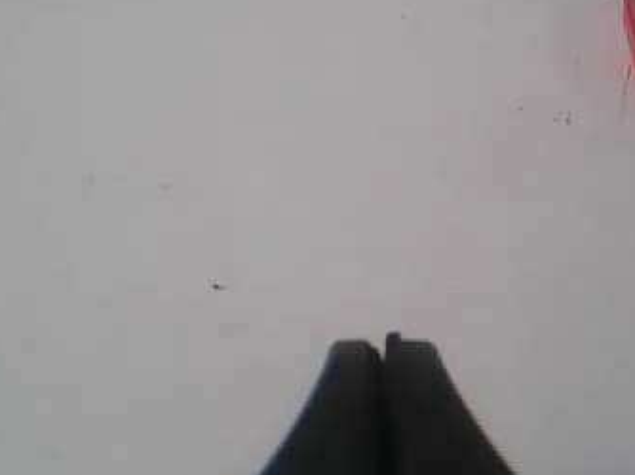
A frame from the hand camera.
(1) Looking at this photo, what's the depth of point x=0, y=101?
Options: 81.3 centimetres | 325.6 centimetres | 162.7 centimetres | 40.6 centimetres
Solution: 40.6 centimetres
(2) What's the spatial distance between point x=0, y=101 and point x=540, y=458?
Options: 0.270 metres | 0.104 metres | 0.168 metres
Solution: 0.270 metres
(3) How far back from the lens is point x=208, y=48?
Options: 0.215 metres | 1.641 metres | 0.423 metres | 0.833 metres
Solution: 0.423 metres
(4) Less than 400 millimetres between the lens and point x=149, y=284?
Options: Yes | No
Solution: Yes
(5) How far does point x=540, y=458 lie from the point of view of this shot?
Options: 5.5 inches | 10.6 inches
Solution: 10.6 inches
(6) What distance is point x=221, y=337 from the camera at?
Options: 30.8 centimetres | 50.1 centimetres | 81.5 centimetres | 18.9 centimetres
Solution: 30.8 centimetres
